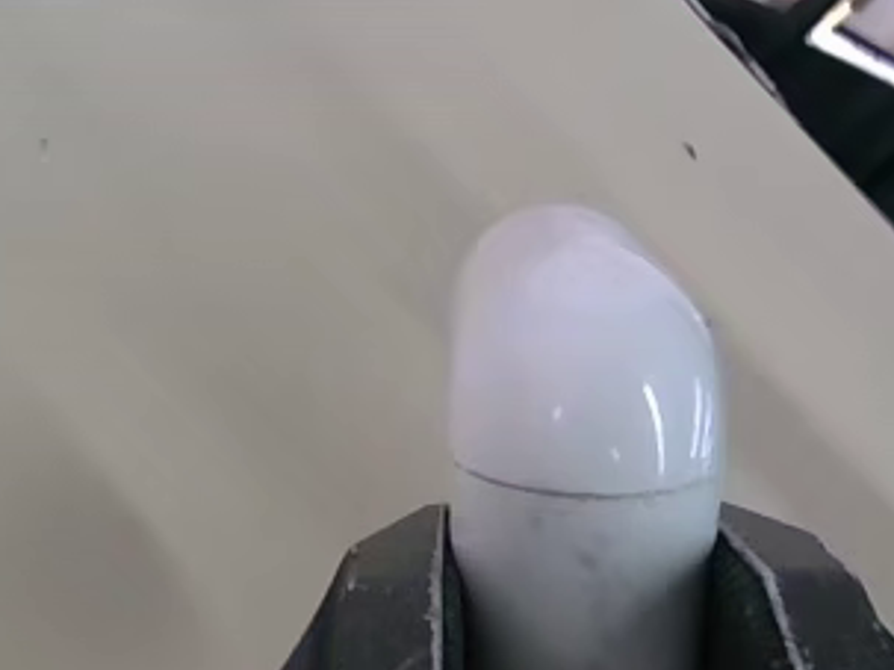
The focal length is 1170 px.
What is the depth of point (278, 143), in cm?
27.8
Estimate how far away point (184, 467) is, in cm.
19.4
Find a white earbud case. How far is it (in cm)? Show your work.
Position in the image: (579, 500)
Edge pixels: (452, 501), (721, 501)
Size in the image = 721 - 452 = 269 px
True size ≈ 1.9 cm
Distance from the camera = focal length * true size / size in the image = 1170 * 1.9 / 269 = 8.3 cm
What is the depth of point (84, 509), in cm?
17.7
